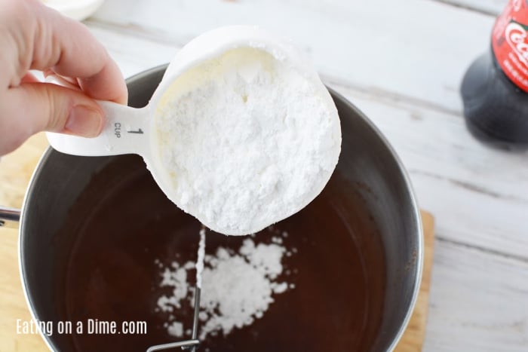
Let's figure out how wide the measuring cup handle is.
[A] 2.6 centimetres [B] 5.1 centimetres

[A]

Let's figure out how wide the white measuring cup is.
[A] 8.2 centimetres [B] 4.1 centimetres

[A]

Camera-to-measuring cup handle range?
[A] 37.4 centimetres [B] 17.8 centimetres

[A]

How much distance separates the camera from the white measuring cup?
[A] 37.3 centimetres [B] 74.0 centimetres

[A]

